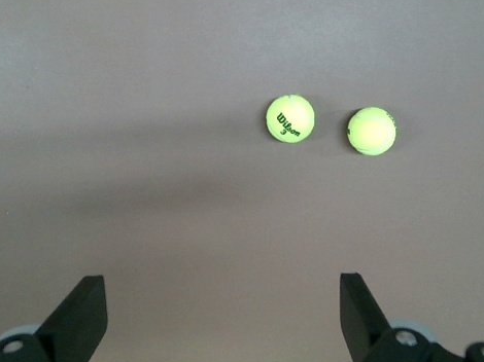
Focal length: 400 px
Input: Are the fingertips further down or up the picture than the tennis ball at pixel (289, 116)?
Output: down
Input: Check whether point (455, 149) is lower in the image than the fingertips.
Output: no
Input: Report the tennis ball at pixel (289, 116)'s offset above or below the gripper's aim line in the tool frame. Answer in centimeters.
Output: 4.3 centimeters up
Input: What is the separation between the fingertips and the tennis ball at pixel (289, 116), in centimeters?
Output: 38.5 centimeters
